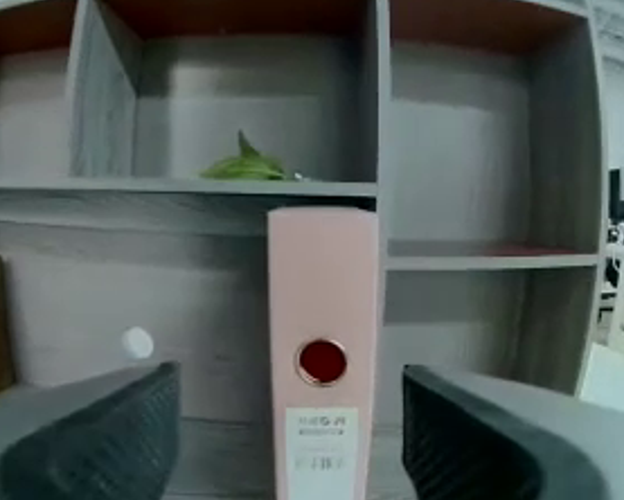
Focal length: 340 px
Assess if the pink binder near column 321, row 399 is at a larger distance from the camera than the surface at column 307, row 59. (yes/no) no
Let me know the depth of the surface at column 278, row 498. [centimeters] 20.2 cm
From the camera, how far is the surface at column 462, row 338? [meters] 0.460 m
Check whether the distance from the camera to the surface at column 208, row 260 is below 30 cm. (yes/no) no
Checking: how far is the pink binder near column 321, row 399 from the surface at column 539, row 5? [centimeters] 42.3 cm
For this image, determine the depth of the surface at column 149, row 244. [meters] 0.426 m
